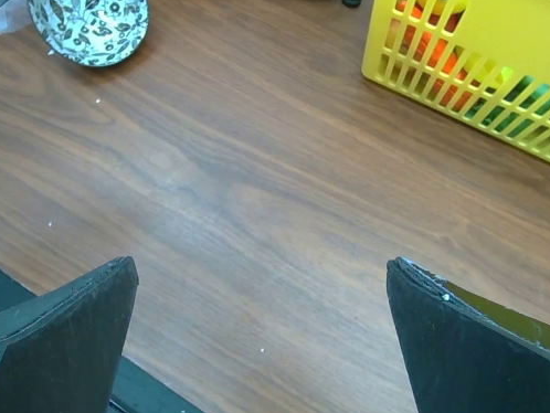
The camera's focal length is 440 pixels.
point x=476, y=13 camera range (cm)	33.5
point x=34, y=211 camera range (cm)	42.0
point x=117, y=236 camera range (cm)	41.5
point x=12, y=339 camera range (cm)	7.7
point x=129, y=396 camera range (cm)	36.9
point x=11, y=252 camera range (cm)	40.5
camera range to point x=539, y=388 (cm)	6.8
